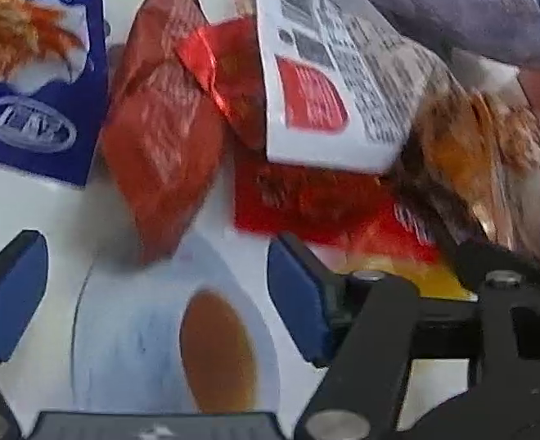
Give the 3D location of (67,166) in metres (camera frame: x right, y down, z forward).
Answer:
(-0.069, -0.017, 0.200)

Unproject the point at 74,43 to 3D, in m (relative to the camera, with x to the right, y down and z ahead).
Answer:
(-0.062, -0.055, 0.181)

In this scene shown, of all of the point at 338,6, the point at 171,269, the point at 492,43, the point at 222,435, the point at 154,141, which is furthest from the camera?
the point at 492,43

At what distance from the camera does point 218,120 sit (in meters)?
0.228

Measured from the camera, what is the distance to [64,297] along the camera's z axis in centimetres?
18.1

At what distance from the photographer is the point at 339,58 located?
9.63 inches

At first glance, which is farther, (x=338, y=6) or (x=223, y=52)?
(x=338, y=6)

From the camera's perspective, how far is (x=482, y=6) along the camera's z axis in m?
0.292

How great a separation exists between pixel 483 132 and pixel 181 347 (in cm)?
18.2

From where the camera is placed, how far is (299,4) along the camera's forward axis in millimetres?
248

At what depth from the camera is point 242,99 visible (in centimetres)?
23.2

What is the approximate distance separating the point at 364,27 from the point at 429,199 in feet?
0.268

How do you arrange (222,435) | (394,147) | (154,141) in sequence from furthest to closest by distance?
(394,147), (154,141), (222,435)

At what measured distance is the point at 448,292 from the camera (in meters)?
0.256

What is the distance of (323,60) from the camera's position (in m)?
0.238

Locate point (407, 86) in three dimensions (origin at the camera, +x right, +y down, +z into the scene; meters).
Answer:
(0.056, -0.051, 0.236)

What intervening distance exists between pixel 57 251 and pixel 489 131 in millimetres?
210

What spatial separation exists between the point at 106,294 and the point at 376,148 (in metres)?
0.107

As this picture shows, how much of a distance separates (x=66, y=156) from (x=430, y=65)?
0.147 meters

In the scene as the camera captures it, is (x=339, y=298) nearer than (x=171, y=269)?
Yes

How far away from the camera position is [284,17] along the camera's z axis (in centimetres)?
23.6

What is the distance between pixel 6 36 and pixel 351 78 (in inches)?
5.27
